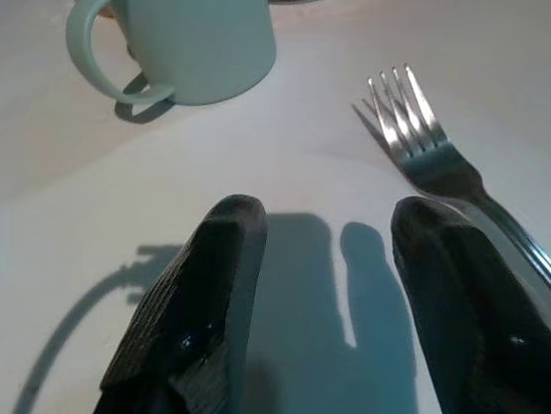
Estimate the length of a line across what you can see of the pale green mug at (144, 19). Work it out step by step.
Actual size ~ 9.3 cm
Endpoints: (68, 19), (270, 19)
Size in pixels = 270 - 68 = 202 px
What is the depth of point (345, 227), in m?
0.160
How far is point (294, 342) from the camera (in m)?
0.135
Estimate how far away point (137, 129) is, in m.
0.213
